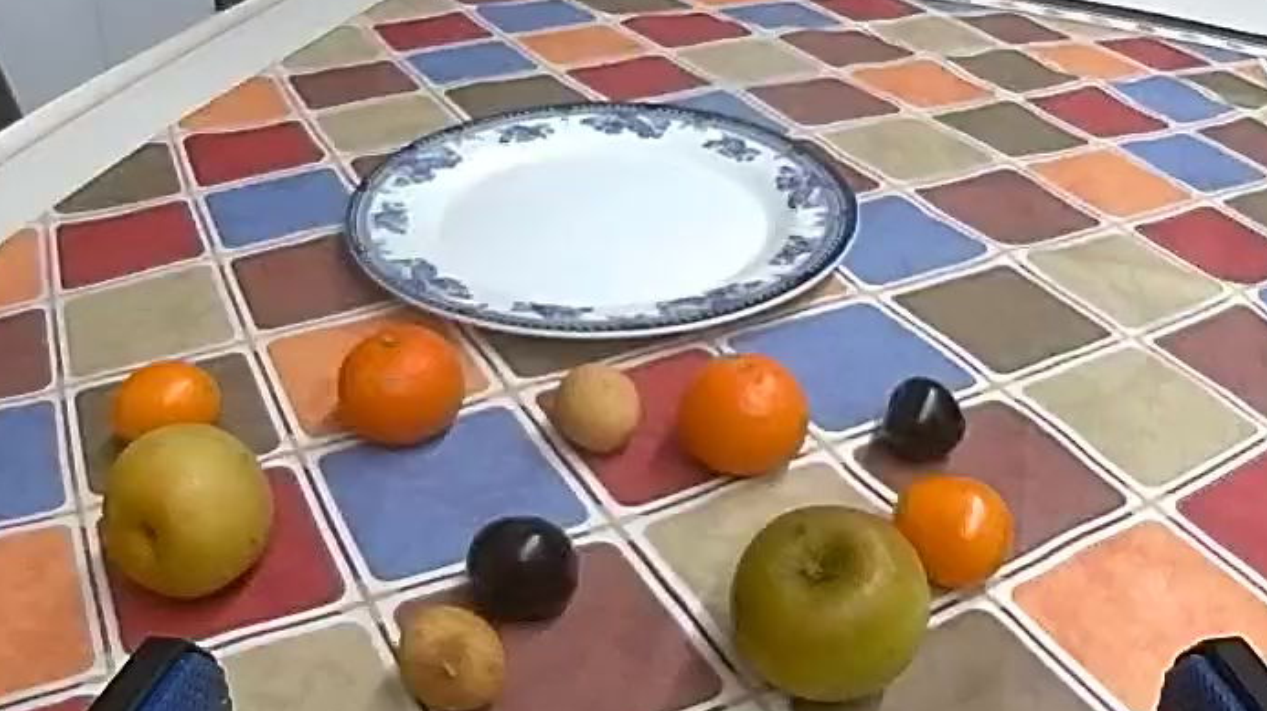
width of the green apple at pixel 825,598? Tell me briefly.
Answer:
About 47 mm.
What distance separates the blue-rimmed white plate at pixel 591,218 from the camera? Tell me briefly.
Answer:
It's about 491 mm away.
